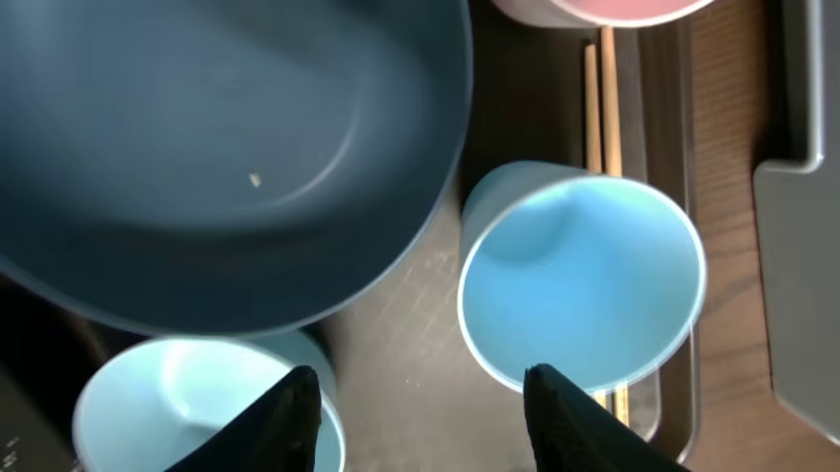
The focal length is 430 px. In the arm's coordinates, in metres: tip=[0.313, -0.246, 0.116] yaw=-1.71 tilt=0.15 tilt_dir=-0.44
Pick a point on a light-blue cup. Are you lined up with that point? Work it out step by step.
Light-blue cup: pixel (582, 287)
Where the gripper would land: (410, 229)
Error right in the picture ~ 0.074 m
Error up in the picture ~ -0.015 m
Picture right, in the arm's axes = (cos(yaw), sin(yaw)) = (cos(-1.71), sin(-1.71)) = (-0.139, -0.990)
Picture up, in the arm's axes = (-sin(yaw), cos(yaw)) = (0.990, -0.139)
Move = error right * picture right + error up * picture up = 0.074 * (-0.139, -0.990) + (-0.015) * (0.990, -0.139) = (-0.025, -0.071) m
Target = tip + move = (0.313, -0.246) + (-0.025, -0.071) = (0.288, -0.317) m
Distance to move = sqrt((-0.025)**2 + (-0.071)**2) = 0.075 m
Lined up (within 0.02 m)? 0.075 >= 0.02, so no
